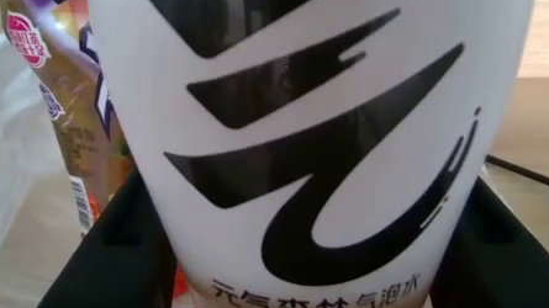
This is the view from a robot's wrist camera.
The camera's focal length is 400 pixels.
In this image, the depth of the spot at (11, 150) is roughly 7.8in.
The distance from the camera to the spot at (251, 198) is 2.5in.
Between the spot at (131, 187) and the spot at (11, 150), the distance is 5.5in.
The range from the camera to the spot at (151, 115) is 2.5in.
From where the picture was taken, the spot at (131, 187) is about 3.8in away.
